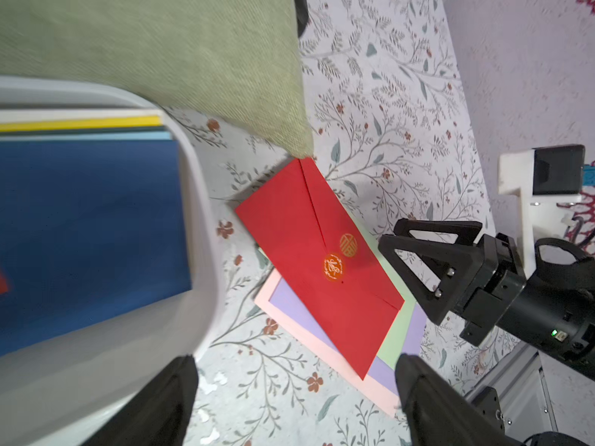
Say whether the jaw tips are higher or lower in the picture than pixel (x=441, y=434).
Higher.

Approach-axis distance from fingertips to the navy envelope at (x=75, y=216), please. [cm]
5.8 cm.

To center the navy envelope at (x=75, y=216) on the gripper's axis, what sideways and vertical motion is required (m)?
Left 0.118 m, then up 0.032 m.

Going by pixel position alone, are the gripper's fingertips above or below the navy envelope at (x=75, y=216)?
Below.

